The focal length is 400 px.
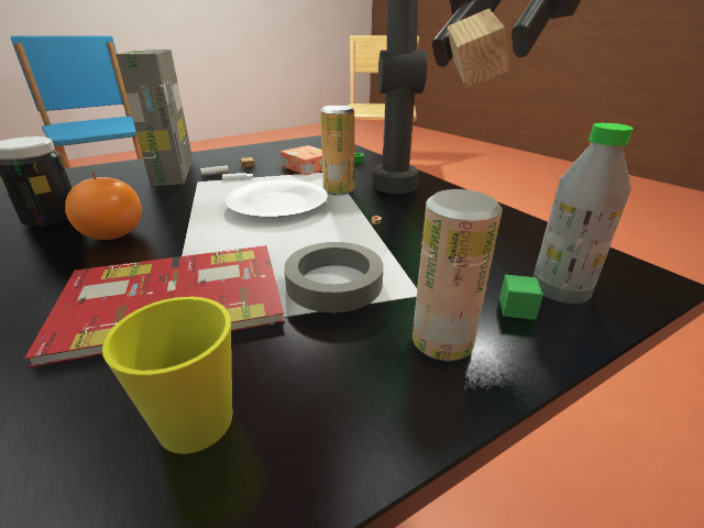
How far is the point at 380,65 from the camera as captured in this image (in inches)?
23.92

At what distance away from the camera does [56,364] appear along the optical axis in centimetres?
32.9

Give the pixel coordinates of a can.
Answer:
(453, 272)

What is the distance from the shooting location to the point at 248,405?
0.294 m

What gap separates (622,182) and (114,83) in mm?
2484

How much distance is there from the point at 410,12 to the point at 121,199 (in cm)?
47.0

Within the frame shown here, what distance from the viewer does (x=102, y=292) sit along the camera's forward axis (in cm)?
40.0

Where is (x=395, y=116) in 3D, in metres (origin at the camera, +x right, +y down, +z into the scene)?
(0.067, -0.229, 0.619)

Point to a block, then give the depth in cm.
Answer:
[479,47], 27.4 cm

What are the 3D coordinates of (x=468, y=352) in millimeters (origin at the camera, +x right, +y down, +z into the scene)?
(96, 73, 331)

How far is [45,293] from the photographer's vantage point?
0.417 meters

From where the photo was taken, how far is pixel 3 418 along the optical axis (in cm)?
28.3

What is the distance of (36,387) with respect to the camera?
1.009ft

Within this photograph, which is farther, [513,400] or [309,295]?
[309,295]

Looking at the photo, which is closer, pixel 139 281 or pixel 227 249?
pixel 139 281

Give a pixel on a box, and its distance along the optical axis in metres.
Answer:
[303,160], 0.745 metres

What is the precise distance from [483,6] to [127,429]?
0.433 metres

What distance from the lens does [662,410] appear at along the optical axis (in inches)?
42.29

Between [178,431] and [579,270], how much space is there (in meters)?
0.368

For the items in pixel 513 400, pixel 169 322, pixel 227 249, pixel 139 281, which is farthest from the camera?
pixel 227 249

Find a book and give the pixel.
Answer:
(149,284)
